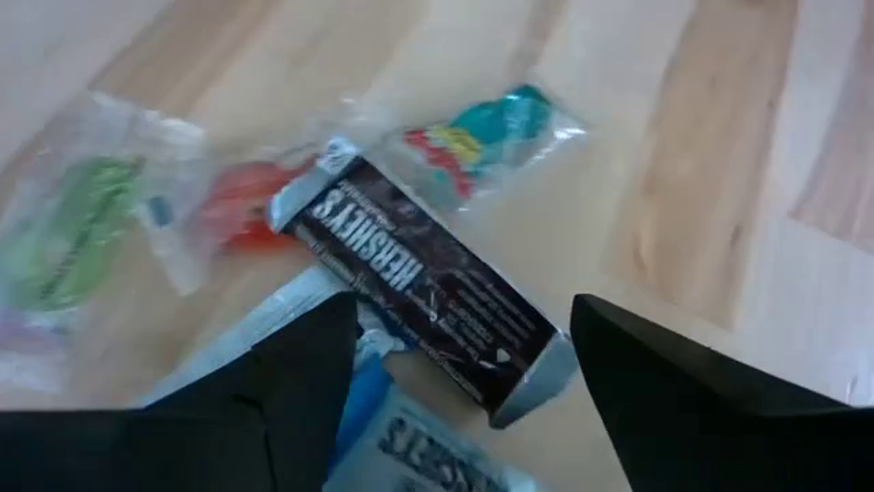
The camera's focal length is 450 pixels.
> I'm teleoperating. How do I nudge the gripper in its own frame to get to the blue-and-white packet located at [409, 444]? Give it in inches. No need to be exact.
Estimate: 1 inch to the left, 1 inch down and 1 inch back.
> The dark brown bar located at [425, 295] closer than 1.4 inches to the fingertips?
Yep
